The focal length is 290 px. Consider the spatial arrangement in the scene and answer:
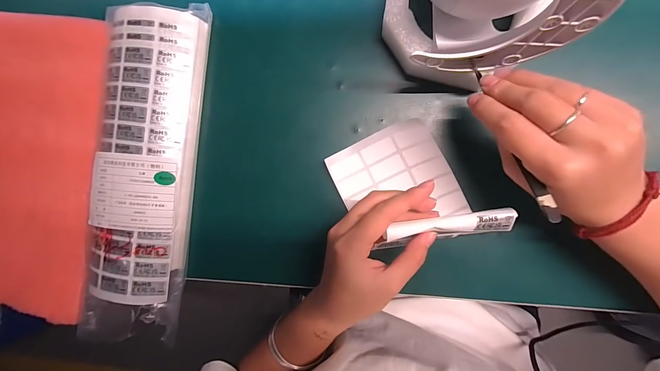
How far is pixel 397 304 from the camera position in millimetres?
381

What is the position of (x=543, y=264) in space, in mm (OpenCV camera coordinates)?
(198, 73, 273)

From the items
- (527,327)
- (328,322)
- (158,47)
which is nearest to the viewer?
(328,322)

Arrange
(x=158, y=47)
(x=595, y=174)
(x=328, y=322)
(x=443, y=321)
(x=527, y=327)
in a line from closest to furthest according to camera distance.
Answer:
1. (x=595, y=174)
2. (x=328, y=322)
3. (x=158, y=47)
4. (x=443, y=321)
5. (x=527, y=327)

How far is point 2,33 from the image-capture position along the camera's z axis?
0.315 meters

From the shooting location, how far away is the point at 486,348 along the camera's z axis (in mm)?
355

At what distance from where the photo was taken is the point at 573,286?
268 mm

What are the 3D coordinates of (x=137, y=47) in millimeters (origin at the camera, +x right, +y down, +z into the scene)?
(-188, -135, 289)

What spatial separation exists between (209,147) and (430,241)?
0.798 feet

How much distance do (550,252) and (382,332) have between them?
0.191 m

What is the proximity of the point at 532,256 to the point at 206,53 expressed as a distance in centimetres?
37.9

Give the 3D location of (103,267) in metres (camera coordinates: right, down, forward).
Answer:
(-0.225, 0.081, 0.293)

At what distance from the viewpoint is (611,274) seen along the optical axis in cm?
25.6

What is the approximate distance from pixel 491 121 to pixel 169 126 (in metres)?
0.288

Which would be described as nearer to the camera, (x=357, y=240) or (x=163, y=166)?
(x=357, y=240)

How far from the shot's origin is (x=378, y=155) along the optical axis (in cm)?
28.7

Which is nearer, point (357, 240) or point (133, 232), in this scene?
point (357, 240)

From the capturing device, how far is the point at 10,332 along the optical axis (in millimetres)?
920

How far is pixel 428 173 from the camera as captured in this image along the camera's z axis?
27.9cm

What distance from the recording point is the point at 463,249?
0.285 m

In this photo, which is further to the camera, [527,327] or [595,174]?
[527,327]

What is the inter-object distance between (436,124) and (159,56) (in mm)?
278

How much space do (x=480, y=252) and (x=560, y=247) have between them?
67mm
